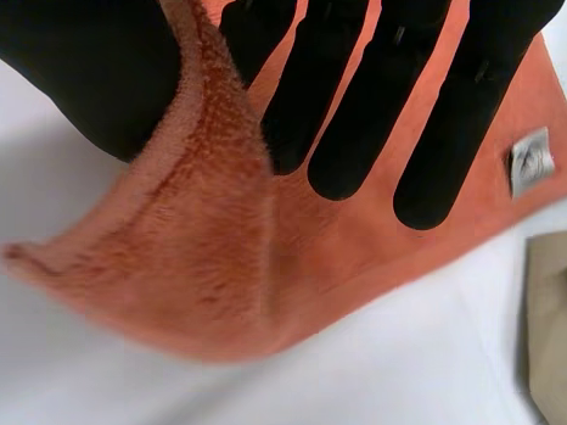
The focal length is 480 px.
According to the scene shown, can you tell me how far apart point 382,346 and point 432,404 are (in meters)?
0.04

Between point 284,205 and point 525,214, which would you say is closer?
point 284,205

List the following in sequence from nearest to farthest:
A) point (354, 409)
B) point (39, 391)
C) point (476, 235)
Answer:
point (39, 391) → point (354, 409) → point (476, 235)

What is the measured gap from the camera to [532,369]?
25.7 cm

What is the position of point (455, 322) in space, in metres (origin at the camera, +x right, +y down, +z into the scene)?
(0.092, 0.058, 0.256)

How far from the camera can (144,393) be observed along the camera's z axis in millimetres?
191

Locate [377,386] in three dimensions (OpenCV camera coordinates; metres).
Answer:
(0.045, 0.083, 0.230)

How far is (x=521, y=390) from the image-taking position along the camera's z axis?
0.27 metres

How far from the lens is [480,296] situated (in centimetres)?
26.7

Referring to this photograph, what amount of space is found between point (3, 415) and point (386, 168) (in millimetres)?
201

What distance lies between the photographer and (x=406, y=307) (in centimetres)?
24.4

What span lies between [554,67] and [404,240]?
208mm

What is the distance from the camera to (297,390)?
213mm

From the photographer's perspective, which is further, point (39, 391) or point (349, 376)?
point (349, 376)

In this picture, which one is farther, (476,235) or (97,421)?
(476,235)

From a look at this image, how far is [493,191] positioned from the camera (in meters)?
0.29

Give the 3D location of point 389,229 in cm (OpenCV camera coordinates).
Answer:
(5.5, 0.9, 24.8)

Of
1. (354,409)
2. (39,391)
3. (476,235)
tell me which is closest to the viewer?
(39,391)

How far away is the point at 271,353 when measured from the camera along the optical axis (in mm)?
209

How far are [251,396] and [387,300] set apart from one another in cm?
8.2

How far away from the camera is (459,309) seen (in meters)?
0.26

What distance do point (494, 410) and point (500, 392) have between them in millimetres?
11

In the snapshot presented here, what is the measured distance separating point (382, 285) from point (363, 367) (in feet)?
0.13
